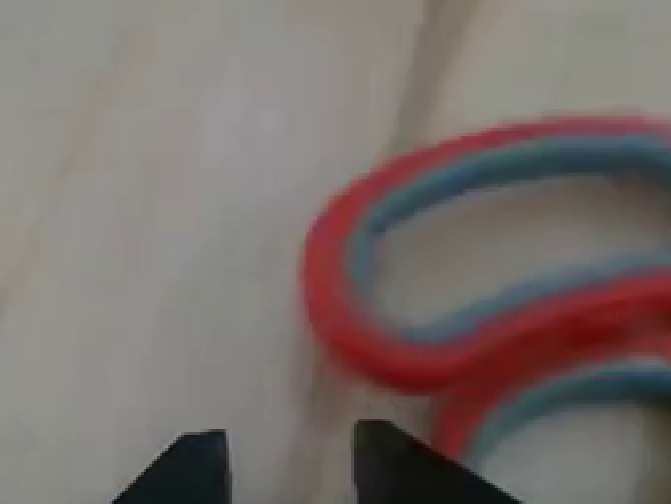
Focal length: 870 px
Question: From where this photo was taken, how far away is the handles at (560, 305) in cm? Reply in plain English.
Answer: Around 13.1 cm.

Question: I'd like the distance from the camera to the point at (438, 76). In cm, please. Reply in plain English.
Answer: Maybe 15.4 cm.

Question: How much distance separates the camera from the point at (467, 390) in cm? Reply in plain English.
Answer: 12.8 cm or so.

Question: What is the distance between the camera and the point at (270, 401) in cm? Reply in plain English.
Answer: Estimated at 12.5 cm.

